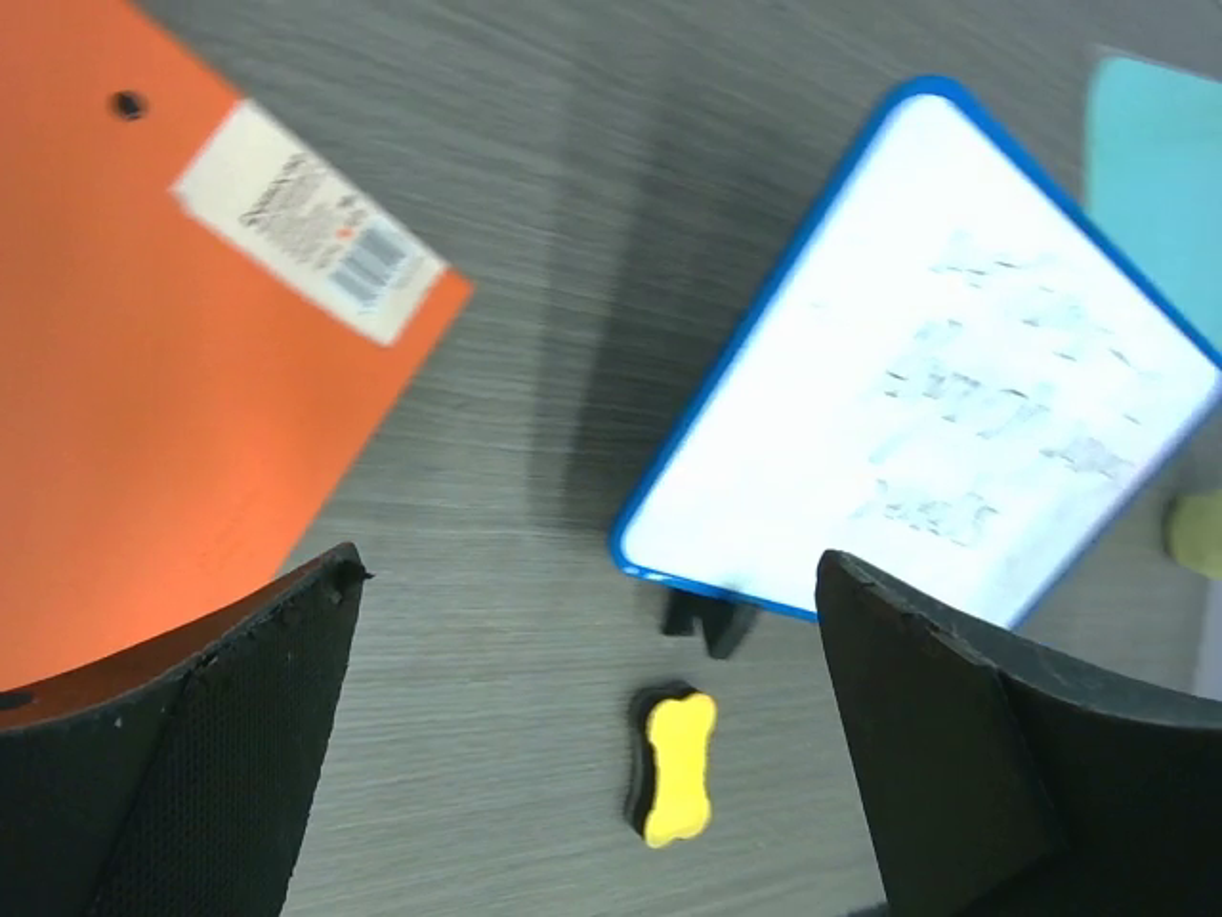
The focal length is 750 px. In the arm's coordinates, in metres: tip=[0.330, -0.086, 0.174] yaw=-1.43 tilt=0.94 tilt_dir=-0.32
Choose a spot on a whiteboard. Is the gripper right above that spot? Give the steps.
Whiteboard: pixel (951, 383)
Spot straight below the gripper: (382, 485)
Offset right in the image ≈ 0.215 m
Offset up in the image ≈ 0.039 m
Image right, in the arm's axes = (cos(yaw), sin(yaw)) = (cos(-1.43), sin(-1.43)) = (0.140, -0.990)
Image up, in the arm's axes = (-sin(yaw), cos(yaw)) = (0.990, 0.140)
Move = offset right × image right + offset up × image up = 0.215 × (0.140, -0.990) + 0.039 × (0.990, 0.140) = (0.069, -0.207) m
New position = tip + move = (0.330, -0.086) + (0.069, -0.207) = (0.399, -0.293) m
Length of the move = √(0.069² + (-0.207)²) = 0.218 m
Lined up (within 0.02 m)? 0.218 ≥ 0.02, so no
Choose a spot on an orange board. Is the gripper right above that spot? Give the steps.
Orange board: pixel (188, 405)
Spot straight below the gripper: (382, 485)
Offset right in the image ≈ -0.066 m
Offset up in the image ≈ 0.029 m
Image right, in the arm's axes = (cos(yaw), sin(yaw)) = (cos(-1.43), sin(-1.43)) = (0.140, -0.990)
Image up, in the arm's axes = (-sin(yaw), cos(yaw)) = (0.990, 0.140)
Move = offset right × image right + offset up × image up = -0.066 × (0.140, -0.990) + 0.029 × (0.990, 0.140) = (0.019, 0.069) m
New position = tip + move = (0.330, -0.086) + (0.019, 0.069) = (0.349, -0.017) m
Length of the move = √(0.019² + 0.069²) = 0.072 m
Lined up (within 0.02 m)? 0.072 ≥ 0.02, so no
